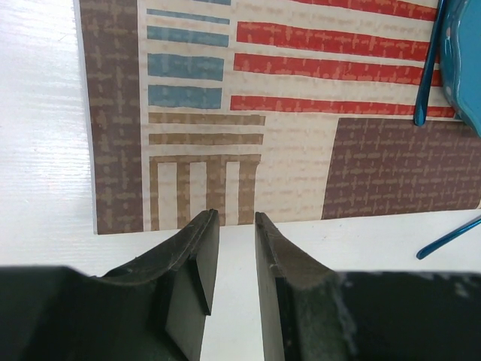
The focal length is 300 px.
Need the left-right offset of the thin blue handle @ column 425, row 86 wrt the fingertips.
=> Should be 146 millimetres right.
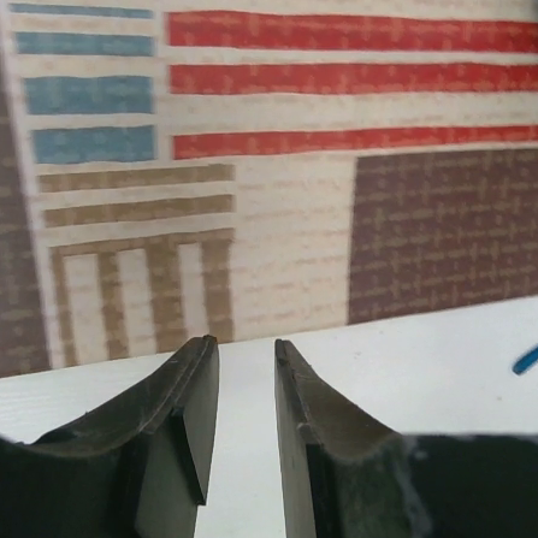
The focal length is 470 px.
Need the left-right offset of the thin blue handle wrt the fingertips.
=> Should be 180 millimetres right.
